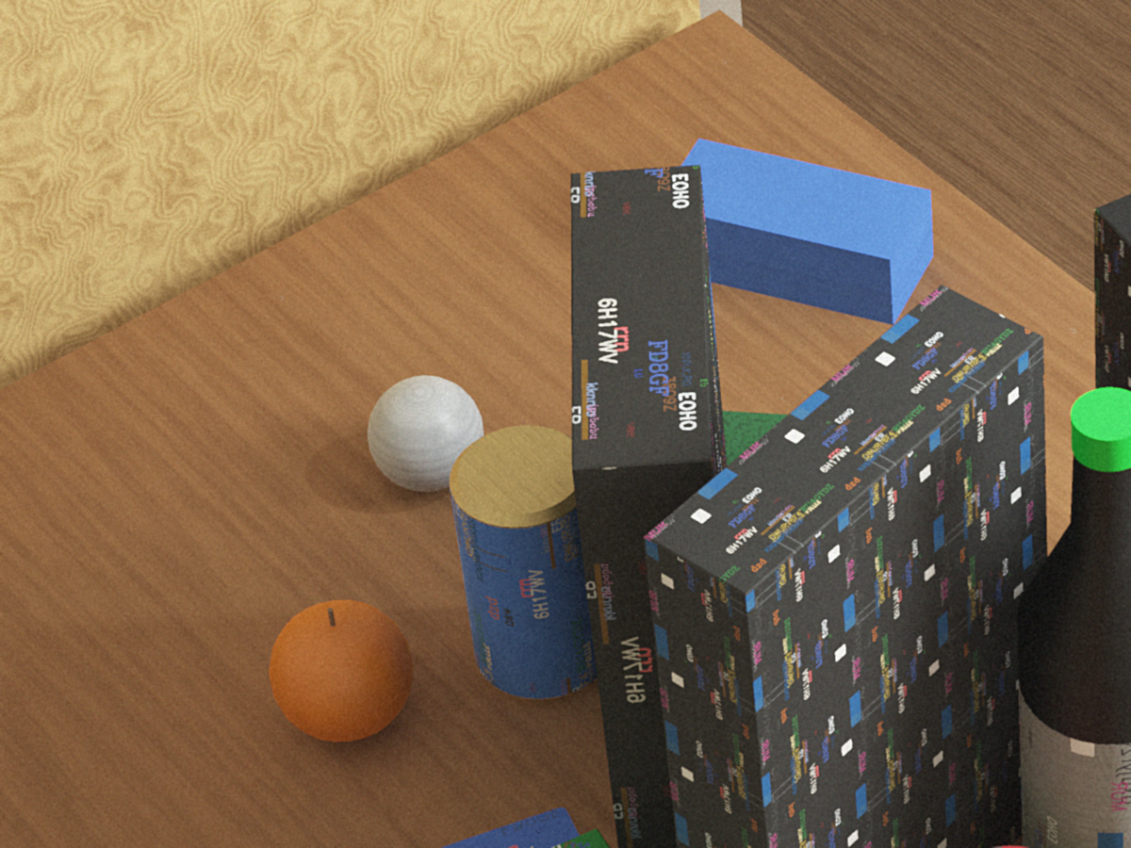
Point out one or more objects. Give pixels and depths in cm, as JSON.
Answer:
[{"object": "box", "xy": [638, 443], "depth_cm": 176.6}, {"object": "ball", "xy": [422, 432], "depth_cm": 210.6}]

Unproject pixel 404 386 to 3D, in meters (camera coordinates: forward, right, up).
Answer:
(2.121, -0.078, 0.018)

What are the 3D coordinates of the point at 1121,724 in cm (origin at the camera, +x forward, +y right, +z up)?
(177.7, 22.6, -12.2)

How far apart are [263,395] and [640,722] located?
416mm

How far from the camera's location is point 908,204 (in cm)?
220.2

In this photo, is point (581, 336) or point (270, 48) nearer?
point (581, 336)

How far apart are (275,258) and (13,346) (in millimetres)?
144

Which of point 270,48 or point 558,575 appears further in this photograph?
point 270,48

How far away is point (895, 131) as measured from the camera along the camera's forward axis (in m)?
3.761

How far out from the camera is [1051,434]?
7.008 ft

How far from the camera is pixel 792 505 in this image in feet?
5.600

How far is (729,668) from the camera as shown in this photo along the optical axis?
5.623ft

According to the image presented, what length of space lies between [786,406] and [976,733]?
1.092 ft

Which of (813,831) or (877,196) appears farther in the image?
(877,196)

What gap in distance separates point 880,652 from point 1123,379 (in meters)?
0.195

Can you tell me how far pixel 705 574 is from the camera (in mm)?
1686

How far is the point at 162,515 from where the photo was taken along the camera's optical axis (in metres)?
2.150

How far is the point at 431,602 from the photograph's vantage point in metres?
2.090
